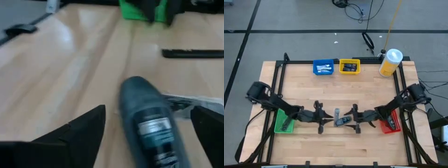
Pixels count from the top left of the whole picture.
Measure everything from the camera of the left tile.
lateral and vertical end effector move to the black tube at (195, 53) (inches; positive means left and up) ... -3.9, 0.5
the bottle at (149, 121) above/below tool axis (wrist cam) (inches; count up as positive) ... -0.3
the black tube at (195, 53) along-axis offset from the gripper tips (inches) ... 7.0
